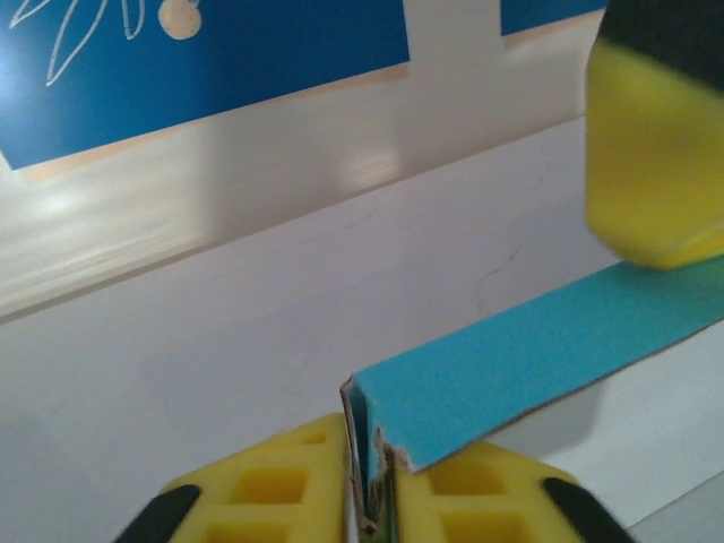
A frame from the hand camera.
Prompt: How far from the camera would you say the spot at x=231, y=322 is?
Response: 35.4 cm

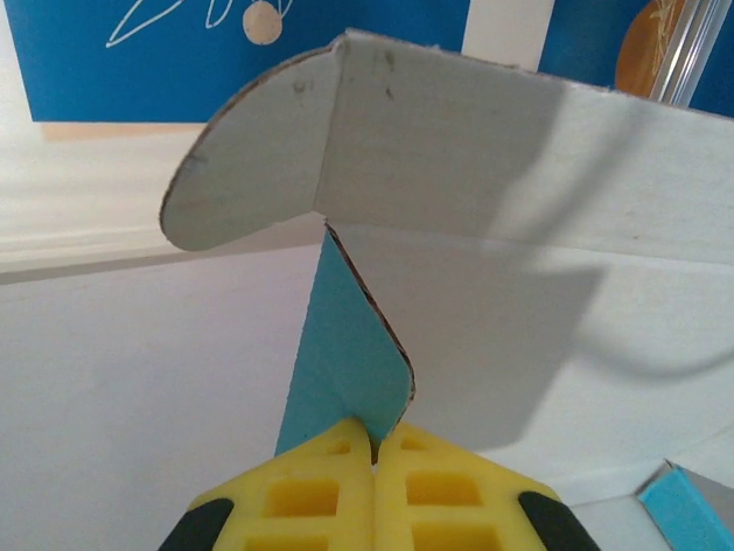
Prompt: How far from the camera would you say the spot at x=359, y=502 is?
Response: 6.2 cm

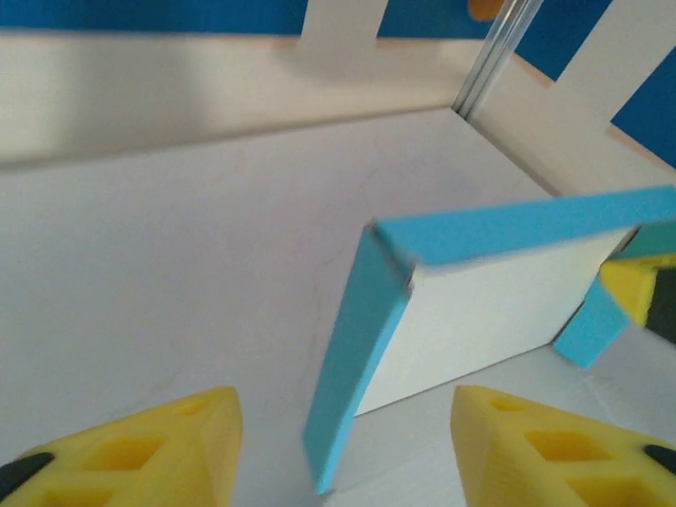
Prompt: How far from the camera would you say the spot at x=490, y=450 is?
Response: 7.1 cm

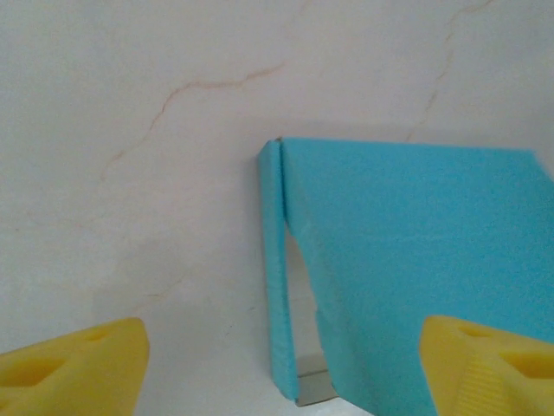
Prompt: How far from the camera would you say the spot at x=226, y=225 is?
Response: 19.0 cm

